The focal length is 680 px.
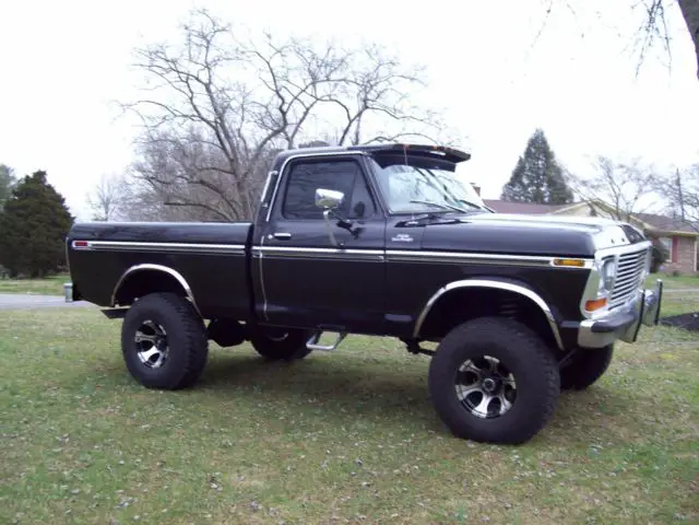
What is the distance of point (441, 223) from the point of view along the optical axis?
503 cm

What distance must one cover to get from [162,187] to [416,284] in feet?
83.5

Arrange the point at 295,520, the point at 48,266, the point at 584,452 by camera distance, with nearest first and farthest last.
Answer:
the point at 295,520 < the point at 584,452 < the point at 48,266

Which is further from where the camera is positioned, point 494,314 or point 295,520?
point 494,314

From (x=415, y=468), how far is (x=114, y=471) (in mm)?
1919

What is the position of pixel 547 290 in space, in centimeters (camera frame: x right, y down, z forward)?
(131, 18, 451)

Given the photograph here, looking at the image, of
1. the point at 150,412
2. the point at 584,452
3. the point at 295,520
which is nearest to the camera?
the point at 295,520

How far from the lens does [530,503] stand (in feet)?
12.9

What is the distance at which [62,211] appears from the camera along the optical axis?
3997 centimetres

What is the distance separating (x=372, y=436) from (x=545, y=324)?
151 centimetres

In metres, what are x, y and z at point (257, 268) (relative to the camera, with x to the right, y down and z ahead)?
(-0.77, 0.05, 5.73)

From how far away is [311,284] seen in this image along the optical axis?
548cm

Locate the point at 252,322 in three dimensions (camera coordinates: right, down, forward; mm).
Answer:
(-837, 516, 5926)

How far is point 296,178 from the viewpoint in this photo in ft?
19.2

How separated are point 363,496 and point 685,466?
2.13 m

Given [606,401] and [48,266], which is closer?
[606,401]

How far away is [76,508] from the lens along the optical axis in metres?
3.88

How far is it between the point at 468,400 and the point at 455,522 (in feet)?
4.13

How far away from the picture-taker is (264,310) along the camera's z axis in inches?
227

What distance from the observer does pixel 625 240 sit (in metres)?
5.05

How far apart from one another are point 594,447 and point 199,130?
26.7 meters

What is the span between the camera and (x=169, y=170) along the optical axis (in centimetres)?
2806

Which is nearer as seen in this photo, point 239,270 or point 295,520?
point 295,520
